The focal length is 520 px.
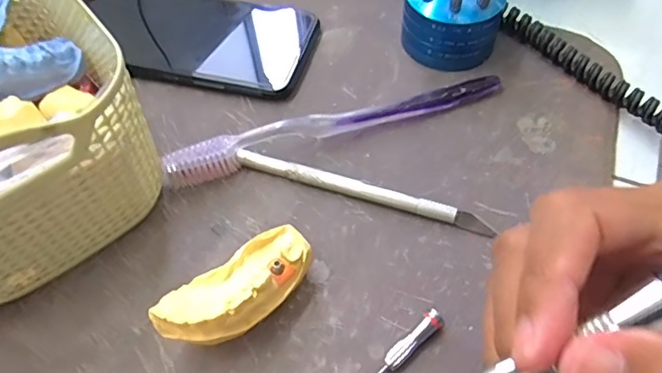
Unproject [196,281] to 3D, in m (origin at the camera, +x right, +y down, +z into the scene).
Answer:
(-0.055, 0.039, 0.220)

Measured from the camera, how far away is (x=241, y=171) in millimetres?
273

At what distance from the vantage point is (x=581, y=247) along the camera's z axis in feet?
0.441

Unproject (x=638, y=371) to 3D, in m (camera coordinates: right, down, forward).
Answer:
(0.071, 0.043, 0.117)

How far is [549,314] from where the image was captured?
0.424 ft

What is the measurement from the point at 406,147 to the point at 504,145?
52 millimetres

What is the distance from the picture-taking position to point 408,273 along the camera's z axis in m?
0.237

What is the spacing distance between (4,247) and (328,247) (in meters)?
0.128

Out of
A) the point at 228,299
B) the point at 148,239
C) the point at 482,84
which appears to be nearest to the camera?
the point at 228,299

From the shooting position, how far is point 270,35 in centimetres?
31.5

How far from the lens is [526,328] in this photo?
130 millimetres

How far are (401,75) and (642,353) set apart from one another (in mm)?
218

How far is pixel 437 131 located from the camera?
0.282 meters

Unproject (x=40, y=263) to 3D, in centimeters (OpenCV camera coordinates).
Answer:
(-11.9, 3.1, 22.4)

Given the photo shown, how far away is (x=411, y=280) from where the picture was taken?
23.5cm

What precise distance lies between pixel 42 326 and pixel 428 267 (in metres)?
0.170

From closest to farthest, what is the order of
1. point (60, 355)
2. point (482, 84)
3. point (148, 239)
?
1. point (60, 355)
2. point (148, 239)
3. point (482, 84)

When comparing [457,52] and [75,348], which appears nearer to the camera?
[75,348]

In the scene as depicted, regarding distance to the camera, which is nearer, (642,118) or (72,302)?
(72,302)

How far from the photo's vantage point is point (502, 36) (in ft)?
1.050

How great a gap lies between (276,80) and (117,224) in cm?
11.5

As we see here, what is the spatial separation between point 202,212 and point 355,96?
0.108 meters
